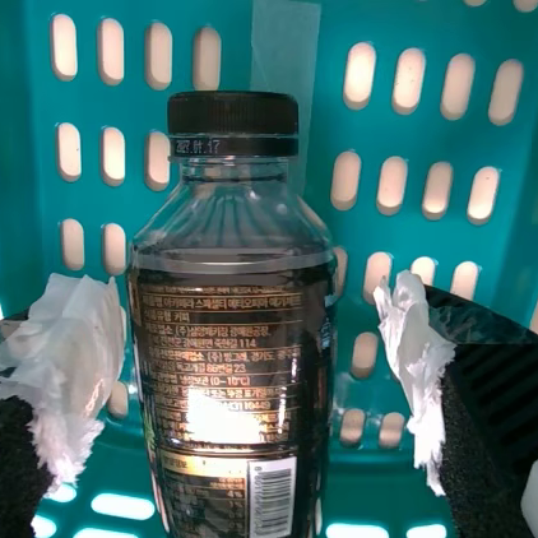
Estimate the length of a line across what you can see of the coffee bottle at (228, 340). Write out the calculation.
Real span ≈ 5.9 cm
Edges: (134, 340), (330, 340)
Span in pixels = 330 - 134 = 196 px
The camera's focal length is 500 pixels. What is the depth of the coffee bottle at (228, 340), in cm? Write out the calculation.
Distance from the camera = focal length · real span / span in pixels = 500 · 5.9 / 196 = 15.1 cm
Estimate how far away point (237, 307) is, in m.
0.134
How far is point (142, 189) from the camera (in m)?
0.198
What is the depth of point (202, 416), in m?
0.143
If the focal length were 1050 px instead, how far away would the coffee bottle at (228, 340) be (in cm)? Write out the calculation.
Distance from the camera = focal length · real span / span in pixels = 1050 · 5.9 / 196 = 31.6 cm
